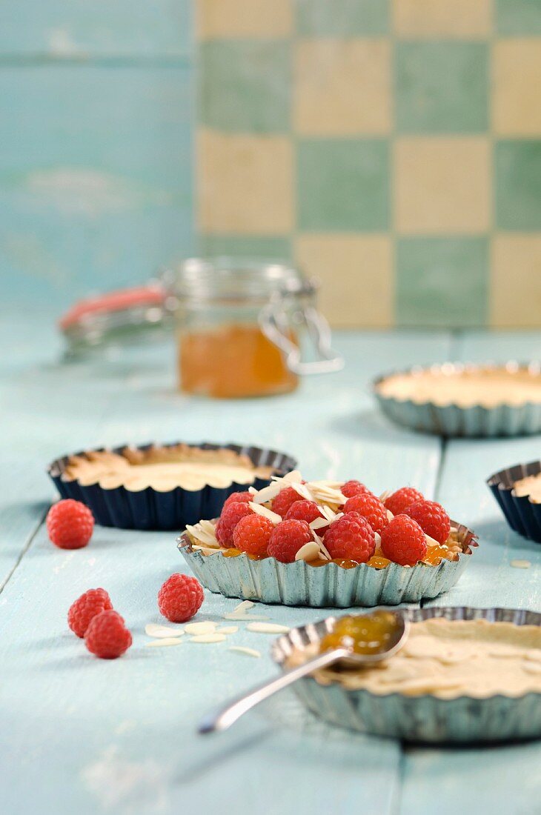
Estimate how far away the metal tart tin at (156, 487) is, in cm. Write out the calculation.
Edge pixels: (48, 466), (296, 466)
True size across the view ~ 11.6 cm
Size in pixels = 296 - 48 = 248 px
Focal length ~ 2130 px
Distance from the camera = focal length * true size / size in pixels = 2130 * 11.6 / 248 = 99.6 cm
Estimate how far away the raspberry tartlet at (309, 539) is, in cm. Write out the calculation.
Edge pixels: (187, 526), (472, 554)
True size across the view ~ 11.8 cm
Size in pixels = sqrt((472 - 187)**2 + (554 - 526)**2) = 286 px
Distance from the camera = focal length * true size / size in pixels = 2130 * 11.8 / 286 = 87.9 cm
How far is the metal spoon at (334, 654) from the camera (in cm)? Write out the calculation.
Edge pixels: (201, 726), (406, 635)
True size across the view ~ 8.1 cm
Size in pixels = sqrt((406 - 201)**2 + (726 - 635)**2) = 224 px
Distance from the camera = focal length * true size / size in pixels = 2130 * 8.1 / 224 = 77.0 cm
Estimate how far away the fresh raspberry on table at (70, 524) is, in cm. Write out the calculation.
Edge pixels: (69, 499), (69, 550)
True size across the view ~ 2.3 cm
Size in pixels = 550 - 499 = 51 px
Distance from the camera = focal length * true size / size in pixels = 2130 * 2.3 / 51 = 96.1 cm
